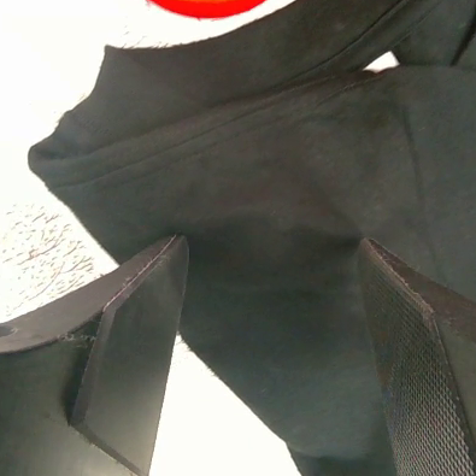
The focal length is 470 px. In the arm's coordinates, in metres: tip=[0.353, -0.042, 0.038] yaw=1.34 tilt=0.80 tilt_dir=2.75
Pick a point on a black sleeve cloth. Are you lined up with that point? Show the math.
Black sleeve cloth: pixel (294, 176)
Spot straight below the gripper: (264, 243)
Error right in the picture ≈ 0.009 m
Error up in the picture ≈ 0.022 m
Picture right, in the arm's axes = (cos(yaw), sin(yaw)) = (cos(1.34), sin(1.34)) = (0.229, 0.973)
Picture up, in the arm's axes = (-sin(yaw), cos(yaw)) = (-0.973, 0.229)
Move = error right × picture right + error up × picture up = 0.009 × (0.229, 0.973) + 0.022 × (-0.973, 0.229) = (-0.019, 0.014) m
Target = tip + move = (0.353, -0.042) + (-0.019, 0.014) = (0.334, -0.028) m
Distance to move = √((-0.019)² + 0.014²) = 0.024 m
Lined up (within 0.02 m)? 0.024 ≥ 0.02, so no
